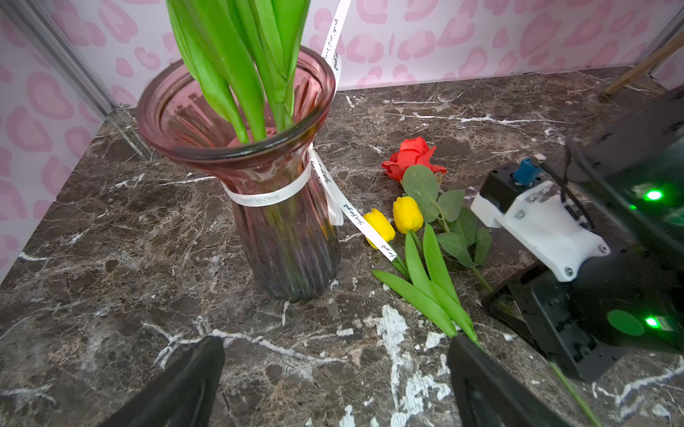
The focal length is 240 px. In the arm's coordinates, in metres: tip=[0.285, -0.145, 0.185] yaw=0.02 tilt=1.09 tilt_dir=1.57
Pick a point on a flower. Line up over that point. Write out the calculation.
Flower: pixel (414, 153)
Going straight down, the gripper lands at: (329, 377)
Offset right in the image: about 0.118 m
Offset up in the image: about 0.249 m
Image right, in the arm's axes = (cos(yaw), sin(yaw)) = (cos(0.02), sin(0.02)) = (1.000, 0.020)
Image up, in the arm's axes = (-sin(yaw), cos(yaw)) = (-0.020, 1.000)
Move = offset right * image right + offset up * image up = 0.118 * (1.000, 0.020) + 0.249 * (-0.020, 1.000) = (0.113, 0.251) m
New position = tip + move = (0.285, -0.145) + (0.113, 0.251) = (0.398, 0.106) m
Distance to move = sqrt(0.113^2 + 0.251^2) = 0.275 m
Already lined up (within 0.02 m)? 0.275 >= 0.02, so no
